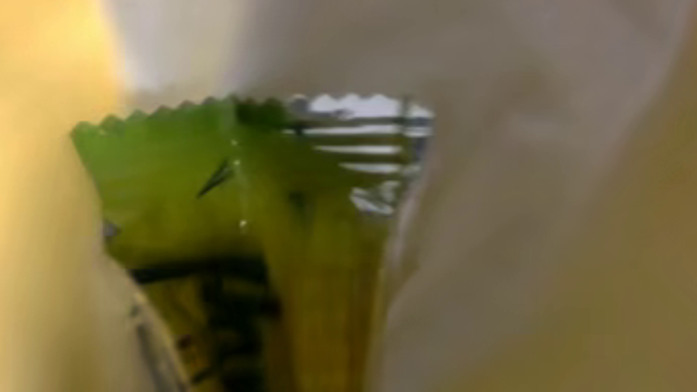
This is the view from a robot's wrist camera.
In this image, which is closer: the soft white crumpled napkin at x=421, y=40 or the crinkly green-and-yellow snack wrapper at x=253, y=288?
The crinkly green-and-yellow snack wrapper
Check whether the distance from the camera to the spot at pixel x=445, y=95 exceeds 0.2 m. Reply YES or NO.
NO
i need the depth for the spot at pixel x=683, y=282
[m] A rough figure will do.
0.11 m
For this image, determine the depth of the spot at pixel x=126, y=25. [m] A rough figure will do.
0.09 m
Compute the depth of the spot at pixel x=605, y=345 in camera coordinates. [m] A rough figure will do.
0.11 m
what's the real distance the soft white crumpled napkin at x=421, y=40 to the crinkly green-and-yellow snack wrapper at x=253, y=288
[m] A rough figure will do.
0.05 m
